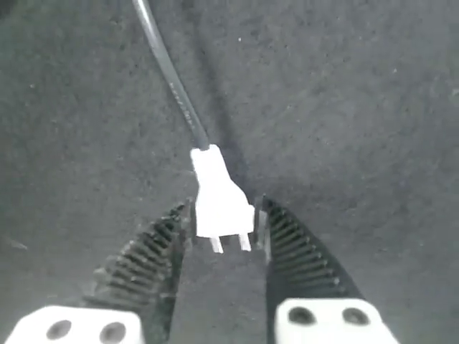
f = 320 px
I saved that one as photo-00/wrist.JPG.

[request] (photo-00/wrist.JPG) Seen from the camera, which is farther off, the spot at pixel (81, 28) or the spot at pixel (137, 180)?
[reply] the spot at pixel (137, 180)
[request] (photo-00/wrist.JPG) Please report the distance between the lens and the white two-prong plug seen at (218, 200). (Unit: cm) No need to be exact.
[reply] ~12 cm
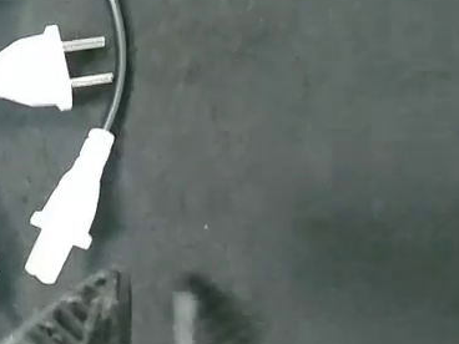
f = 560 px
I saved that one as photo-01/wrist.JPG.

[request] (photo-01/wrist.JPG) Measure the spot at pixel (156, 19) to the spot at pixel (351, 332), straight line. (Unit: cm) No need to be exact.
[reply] ~12 cm
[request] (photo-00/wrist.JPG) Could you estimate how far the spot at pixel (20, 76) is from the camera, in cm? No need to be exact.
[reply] ~12 cm
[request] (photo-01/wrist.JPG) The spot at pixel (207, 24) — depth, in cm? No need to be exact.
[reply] ~19 cm
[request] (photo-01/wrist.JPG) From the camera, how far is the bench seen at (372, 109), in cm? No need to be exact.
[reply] ~20 cm
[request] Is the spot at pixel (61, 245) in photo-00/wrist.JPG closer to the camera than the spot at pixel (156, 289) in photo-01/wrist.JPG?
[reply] yes
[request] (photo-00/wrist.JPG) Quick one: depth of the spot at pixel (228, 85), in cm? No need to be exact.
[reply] ~12 cm
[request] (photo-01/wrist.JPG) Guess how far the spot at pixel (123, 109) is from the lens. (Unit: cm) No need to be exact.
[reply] ~19 cm
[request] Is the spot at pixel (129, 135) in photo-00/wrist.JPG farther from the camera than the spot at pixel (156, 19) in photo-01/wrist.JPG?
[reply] no
